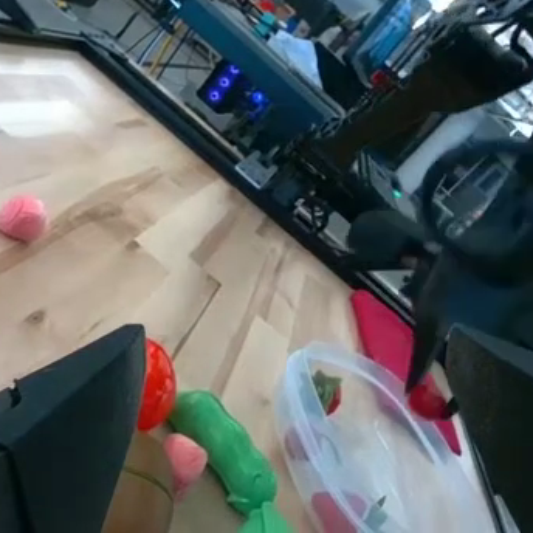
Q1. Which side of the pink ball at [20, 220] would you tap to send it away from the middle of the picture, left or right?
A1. right

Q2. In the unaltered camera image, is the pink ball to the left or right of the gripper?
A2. left

